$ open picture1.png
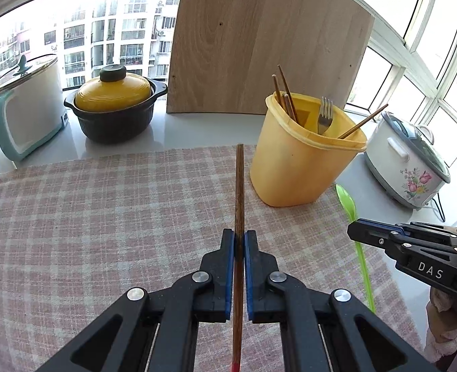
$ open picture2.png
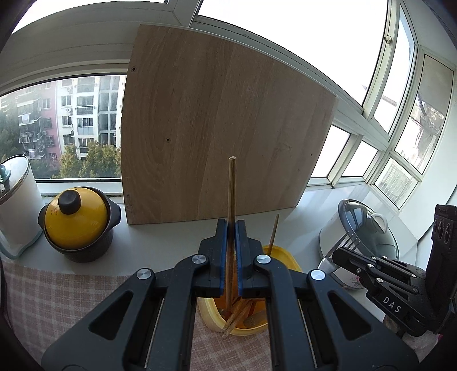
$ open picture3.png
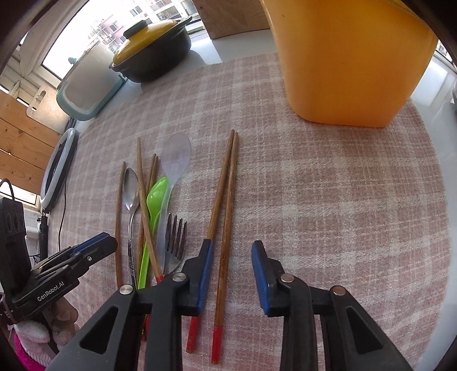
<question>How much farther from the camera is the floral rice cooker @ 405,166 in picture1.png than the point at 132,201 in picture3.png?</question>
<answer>15.9 cm</answer>
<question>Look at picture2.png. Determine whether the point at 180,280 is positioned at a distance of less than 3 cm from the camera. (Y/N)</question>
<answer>N</answer>
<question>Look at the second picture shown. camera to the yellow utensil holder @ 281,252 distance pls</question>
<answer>25.3 cm</answer>
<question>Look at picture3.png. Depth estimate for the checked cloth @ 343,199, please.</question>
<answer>11.9 cm</answer>
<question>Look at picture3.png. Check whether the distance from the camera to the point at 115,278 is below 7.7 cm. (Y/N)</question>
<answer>N</answer>
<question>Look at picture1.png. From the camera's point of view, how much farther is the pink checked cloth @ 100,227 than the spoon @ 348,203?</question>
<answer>5.2 cm</answer>
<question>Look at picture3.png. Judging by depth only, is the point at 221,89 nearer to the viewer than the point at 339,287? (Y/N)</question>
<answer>N</answer>
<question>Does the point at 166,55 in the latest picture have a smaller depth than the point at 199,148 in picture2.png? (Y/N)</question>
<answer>Y</answer>
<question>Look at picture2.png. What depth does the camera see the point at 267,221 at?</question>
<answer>51.4 cm</answer>
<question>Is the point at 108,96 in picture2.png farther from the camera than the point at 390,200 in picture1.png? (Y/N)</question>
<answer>N</answer>
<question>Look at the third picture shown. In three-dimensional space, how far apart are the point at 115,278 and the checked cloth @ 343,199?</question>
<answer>25.9 cm</answer>
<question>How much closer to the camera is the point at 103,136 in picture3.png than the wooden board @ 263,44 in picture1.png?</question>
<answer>11.9 cm</answer>
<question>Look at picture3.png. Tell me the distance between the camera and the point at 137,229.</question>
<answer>17.4 cm</answer>
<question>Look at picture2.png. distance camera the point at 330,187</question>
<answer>87.0 cm</answer>
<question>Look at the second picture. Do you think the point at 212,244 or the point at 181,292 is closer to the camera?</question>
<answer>the point at 181,292</answer>
